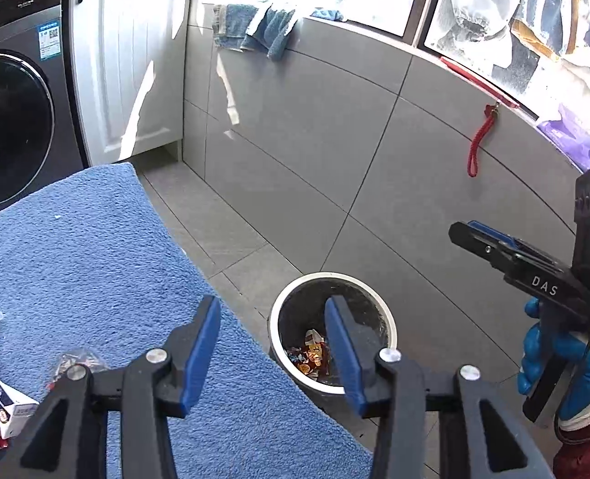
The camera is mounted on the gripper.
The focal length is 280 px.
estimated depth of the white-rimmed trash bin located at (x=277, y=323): 47.0cm
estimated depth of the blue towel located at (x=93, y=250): 24.8cm
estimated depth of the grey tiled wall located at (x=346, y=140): 55.9cm
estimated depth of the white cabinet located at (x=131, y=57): 64.1cm
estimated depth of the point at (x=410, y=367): 7.3cm
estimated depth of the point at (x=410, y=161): 48.1cm
